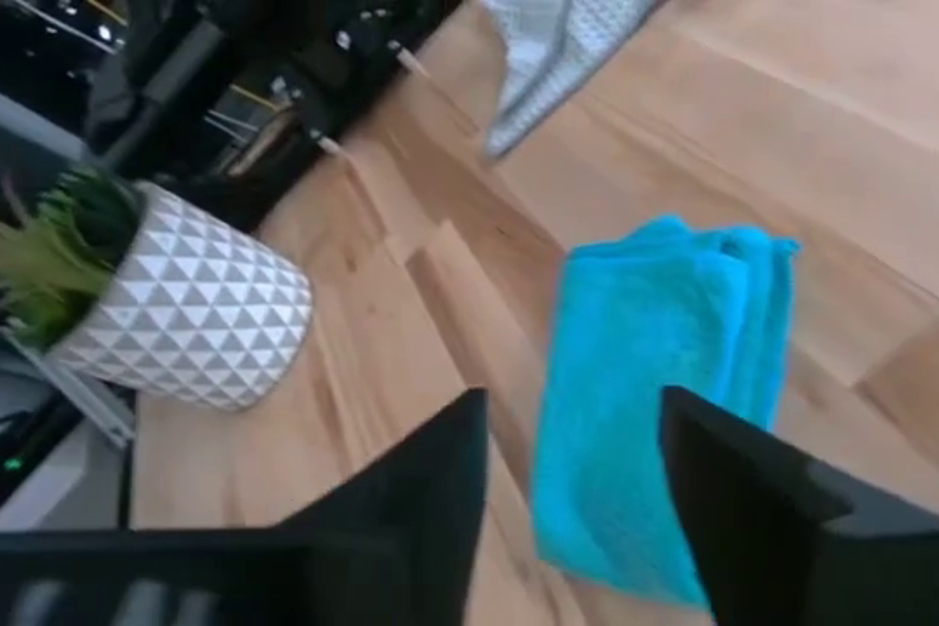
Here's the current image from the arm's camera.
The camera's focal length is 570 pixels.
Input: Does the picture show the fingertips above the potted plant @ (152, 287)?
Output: No.
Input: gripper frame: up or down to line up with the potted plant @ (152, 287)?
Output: For pointing at the potted plant @ (152, 287), the required vertical shift in the end effector's frame is down.
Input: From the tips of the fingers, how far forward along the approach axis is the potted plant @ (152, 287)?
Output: In the gripper's forward direction, the gap from the tips to the potted plant @ (152, 287) measures 8.3 inches.
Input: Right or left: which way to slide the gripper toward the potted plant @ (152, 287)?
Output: To reach the potted plant @ (152, 287), the hand has to go left.
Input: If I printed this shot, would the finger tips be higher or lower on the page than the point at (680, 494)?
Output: In the shot, the finger tips appear higher than the point at (680, 494).
